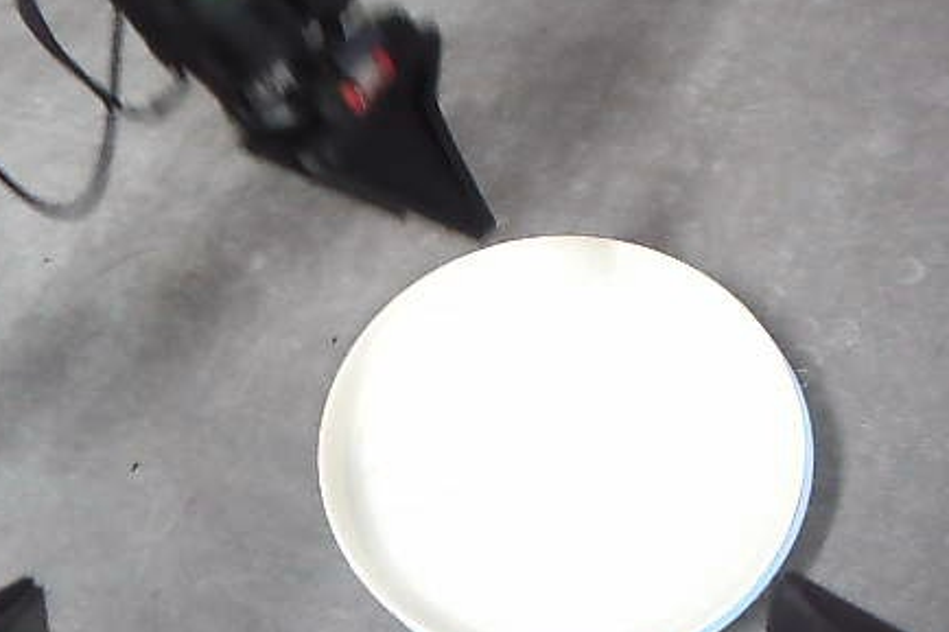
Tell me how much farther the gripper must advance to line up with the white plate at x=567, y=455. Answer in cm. 29.0 centimetres
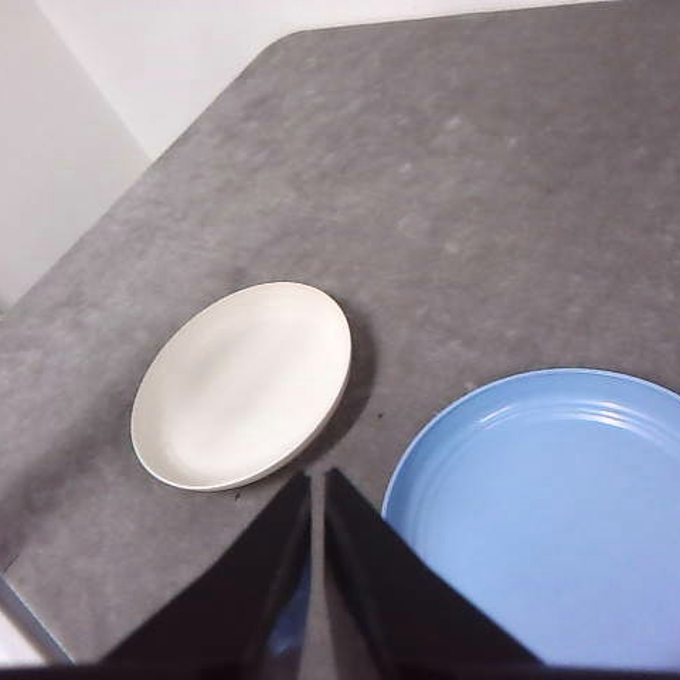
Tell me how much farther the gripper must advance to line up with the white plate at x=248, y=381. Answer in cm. 38.2 centimetres
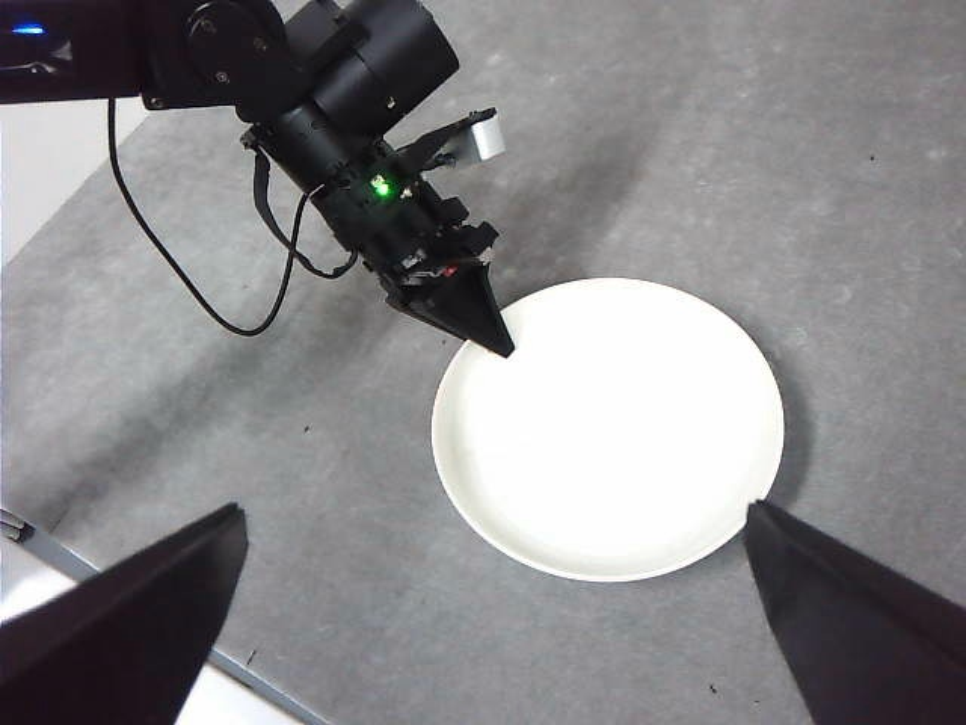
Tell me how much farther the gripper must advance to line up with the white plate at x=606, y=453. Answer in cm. 27.1 centimetres
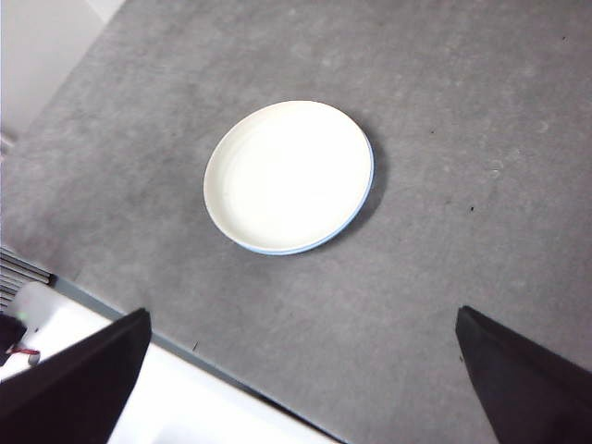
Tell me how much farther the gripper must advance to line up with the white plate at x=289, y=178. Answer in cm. 38.4 centimetres
